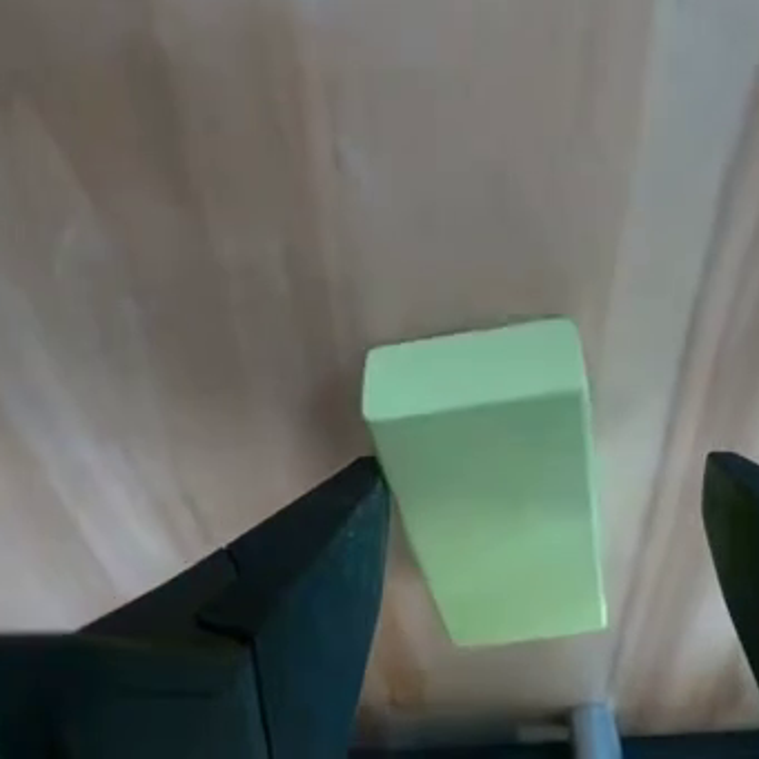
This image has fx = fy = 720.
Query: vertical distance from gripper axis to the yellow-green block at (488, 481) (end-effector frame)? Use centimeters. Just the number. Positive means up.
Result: 0.3
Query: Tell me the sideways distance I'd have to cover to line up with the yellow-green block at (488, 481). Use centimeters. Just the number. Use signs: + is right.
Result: -1.0
